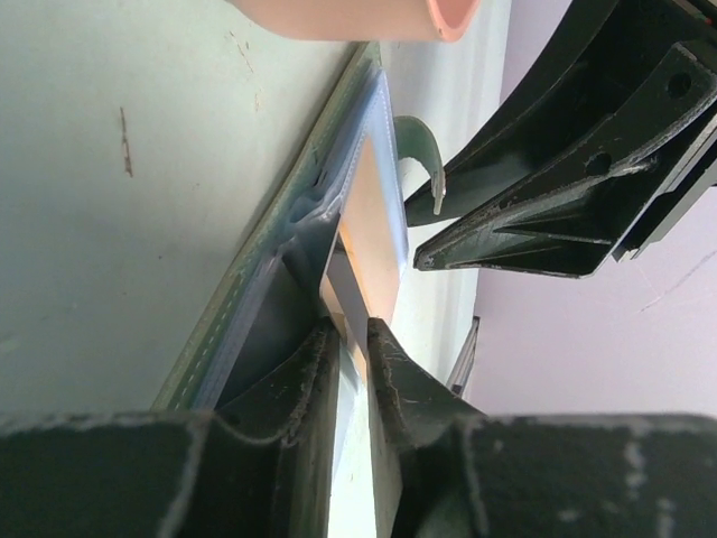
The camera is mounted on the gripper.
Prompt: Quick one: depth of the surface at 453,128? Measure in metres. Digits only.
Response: 0.349

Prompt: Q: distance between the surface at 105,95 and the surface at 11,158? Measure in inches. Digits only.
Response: 0.7

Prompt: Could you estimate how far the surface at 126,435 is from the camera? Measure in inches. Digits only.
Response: 1.3

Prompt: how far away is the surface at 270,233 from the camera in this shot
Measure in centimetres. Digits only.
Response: 11.8

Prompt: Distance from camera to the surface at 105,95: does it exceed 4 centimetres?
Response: Yes.

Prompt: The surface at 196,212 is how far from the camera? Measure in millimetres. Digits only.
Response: 95

